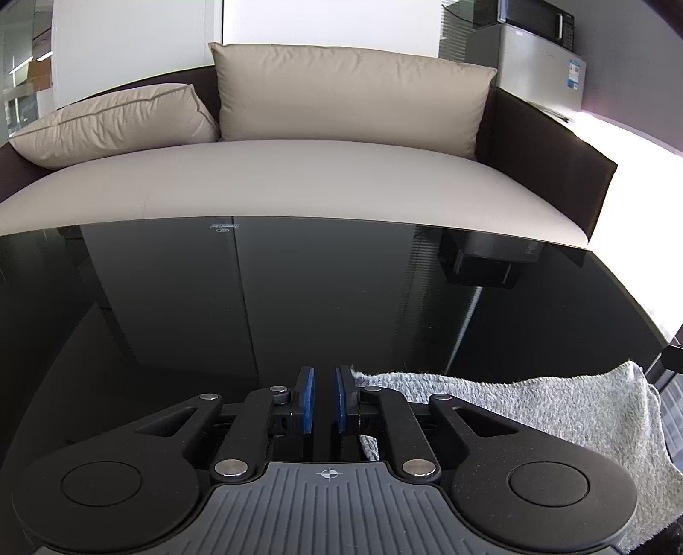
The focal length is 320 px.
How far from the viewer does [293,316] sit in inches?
10.02

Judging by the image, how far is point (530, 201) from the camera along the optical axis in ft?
2.216

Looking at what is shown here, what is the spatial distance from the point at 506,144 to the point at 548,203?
1.155 feet

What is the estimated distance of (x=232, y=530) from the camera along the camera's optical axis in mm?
45

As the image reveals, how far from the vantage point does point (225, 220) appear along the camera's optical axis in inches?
15.37

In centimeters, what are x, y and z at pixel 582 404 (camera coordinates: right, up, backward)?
(19.1, -8.0, -17.1)

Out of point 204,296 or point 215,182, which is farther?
point 215,182

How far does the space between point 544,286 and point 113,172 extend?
3.315 ft

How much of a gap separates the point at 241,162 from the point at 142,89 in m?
0.561

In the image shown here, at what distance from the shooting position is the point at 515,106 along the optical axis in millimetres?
830

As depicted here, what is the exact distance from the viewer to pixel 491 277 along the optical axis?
0.307 m

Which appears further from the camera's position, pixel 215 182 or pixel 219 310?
pixel 215 182

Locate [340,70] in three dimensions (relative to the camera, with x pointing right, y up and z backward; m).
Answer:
(0.048, 0.713, -0.824)

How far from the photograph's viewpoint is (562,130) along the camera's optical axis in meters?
0.618

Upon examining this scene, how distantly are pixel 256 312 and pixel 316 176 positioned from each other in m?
0.454

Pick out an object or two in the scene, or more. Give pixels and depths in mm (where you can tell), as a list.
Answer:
- fridge (542, 73): 866 mm
- black glass table (299, 299)
- grey terry towel (555, 419): 165 mm
- beige sofa (299, 184): 590 mm

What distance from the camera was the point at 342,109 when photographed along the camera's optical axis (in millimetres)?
891

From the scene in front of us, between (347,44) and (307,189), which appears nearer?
(307,189)
